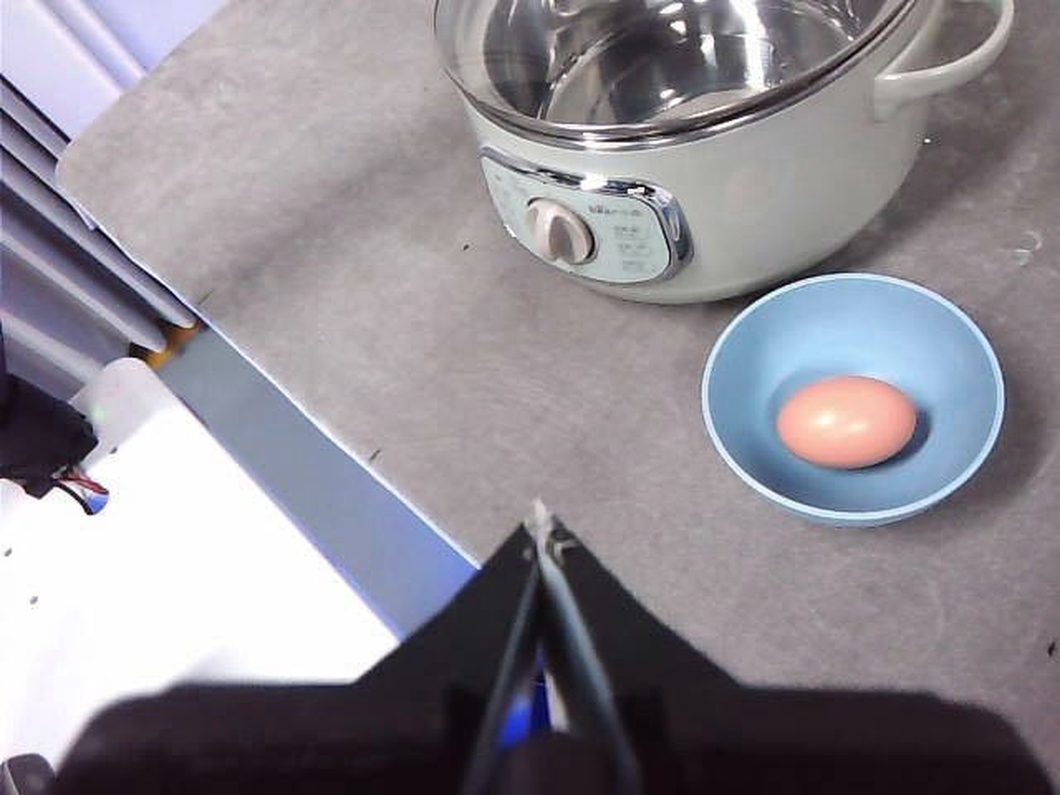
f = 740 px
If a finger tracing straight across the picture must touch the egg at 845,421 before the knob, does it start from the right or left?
right
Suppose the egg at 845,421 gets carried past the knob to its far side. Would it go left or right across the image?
left
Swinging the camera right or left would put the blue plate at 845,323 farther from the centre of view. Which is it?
left
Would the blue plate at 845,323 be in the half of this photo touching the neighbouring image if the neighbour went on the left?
no
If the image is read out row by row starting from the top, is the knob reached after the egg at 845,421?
no
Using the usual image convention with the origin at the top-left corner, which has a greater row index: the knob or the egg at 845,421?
the egg
